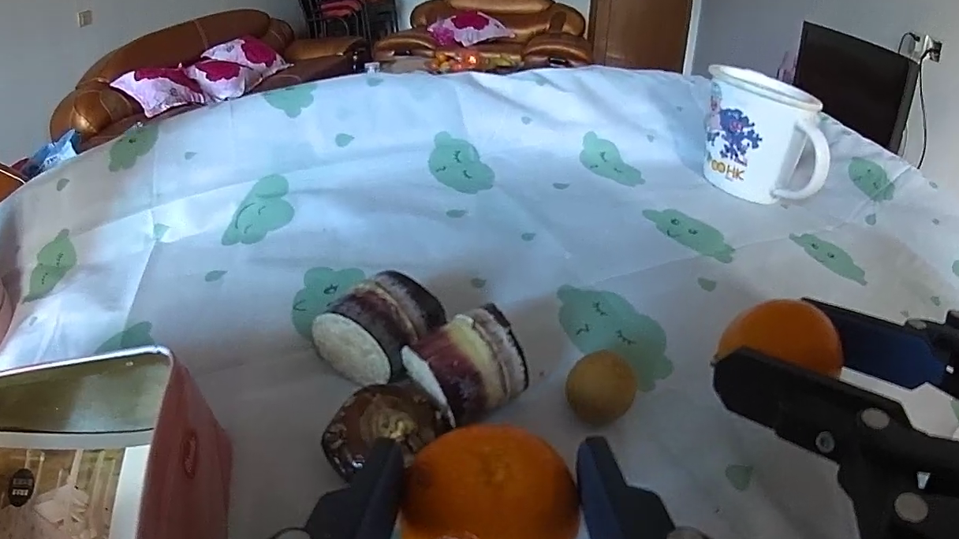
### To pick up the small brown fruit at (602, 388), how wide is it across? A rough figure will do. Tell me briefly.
3 cm, roughly.

